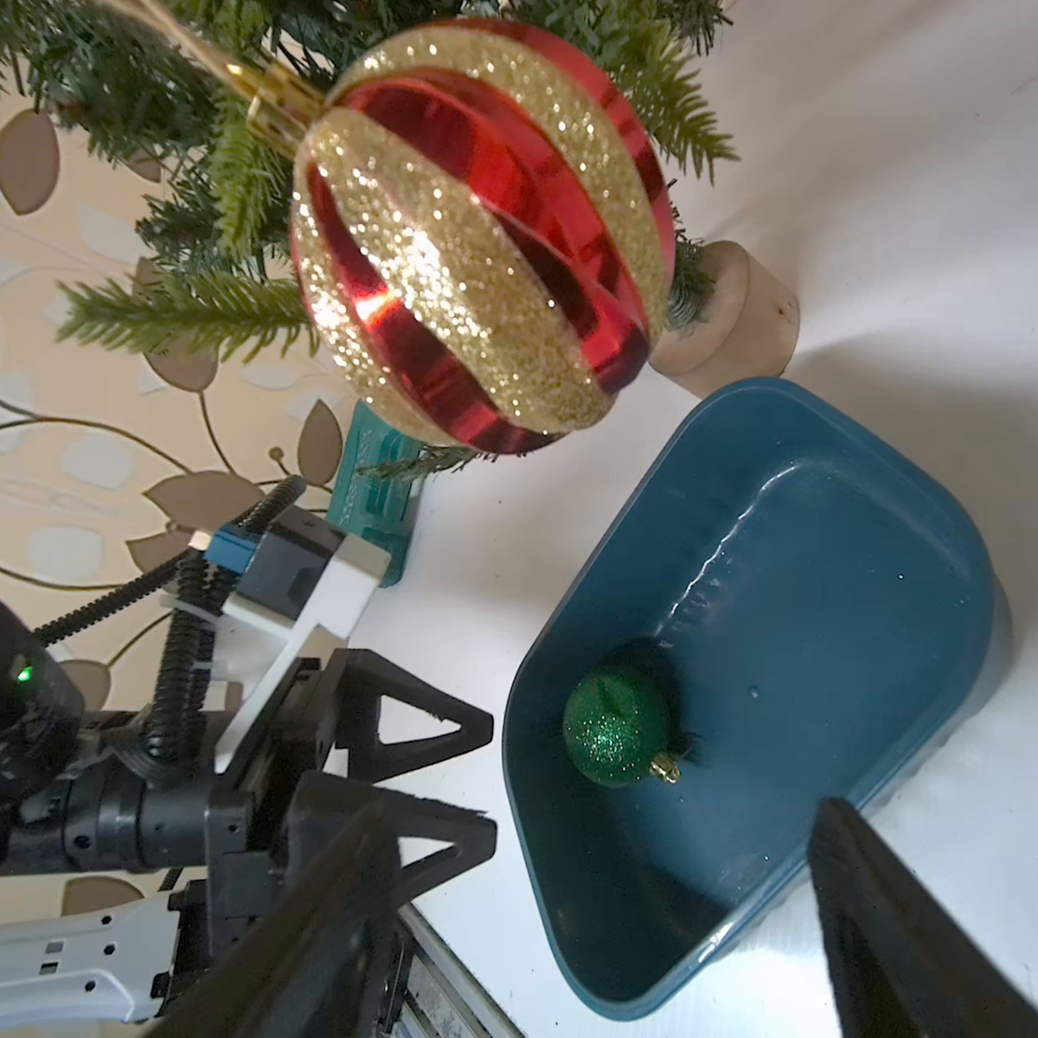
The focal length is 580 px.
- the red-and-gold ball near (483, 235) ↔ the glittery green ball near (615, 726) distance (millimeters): 262
